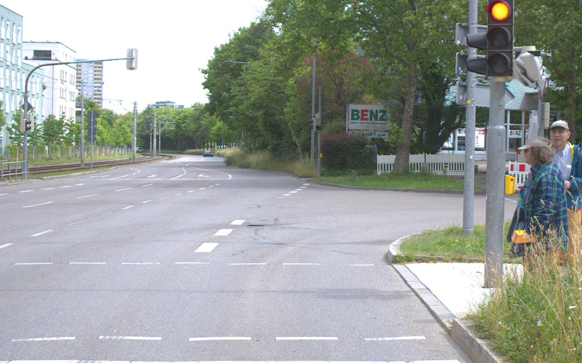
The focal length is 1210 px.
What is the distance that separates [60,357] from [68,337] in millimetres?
992

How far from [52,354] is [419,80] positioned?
43.3 meters

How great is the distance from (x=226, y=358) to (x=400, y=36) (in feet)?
137

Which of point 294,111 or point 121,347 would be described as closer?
point 121,347

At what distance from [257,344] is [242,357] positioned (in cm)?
58

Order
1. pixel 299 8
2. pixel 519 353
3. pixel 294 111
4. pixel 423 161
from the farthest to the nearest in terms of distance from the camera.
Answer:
1. pixel 294 111
2. pixel 423 161
3. pixel 299 8
4. pixel 519 353

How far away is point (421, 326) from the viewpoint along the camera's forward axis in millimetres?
10780

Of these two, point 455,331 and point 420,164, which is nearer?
point 455,331

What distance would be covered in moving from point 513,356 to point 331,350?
1.83 meters

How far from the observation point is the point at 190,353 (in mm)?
9360

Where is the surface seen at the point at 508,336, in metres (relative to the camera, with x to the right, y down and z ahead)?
(1.49, 1.05, 8.21)

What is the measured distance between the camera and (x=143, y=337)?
32.7 feet

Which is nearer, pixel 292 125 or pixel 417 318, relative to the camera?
pixel 417 318

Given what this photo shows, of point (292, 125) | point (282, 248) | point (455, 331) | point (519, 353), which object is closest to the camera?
point (519, 353)

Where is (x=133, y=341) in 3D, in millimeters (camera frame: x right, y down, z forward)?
(-1292, 1301, 9918)

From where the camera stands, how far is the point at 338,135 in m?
58.4

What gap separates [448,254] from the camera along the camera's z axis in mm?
16371

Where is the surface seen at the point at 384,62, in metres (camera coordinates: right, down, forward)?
(4.19, -5.33, 54.15)

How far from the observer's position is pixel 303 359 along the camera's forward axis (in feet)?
30.0

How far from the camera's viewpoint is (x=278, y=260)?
55.1 ft

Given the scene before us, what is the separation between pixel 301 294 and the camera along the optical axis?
13.0 metres

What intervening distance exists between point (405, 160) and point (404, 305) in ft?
139

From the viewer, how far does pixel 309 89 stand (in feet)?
212
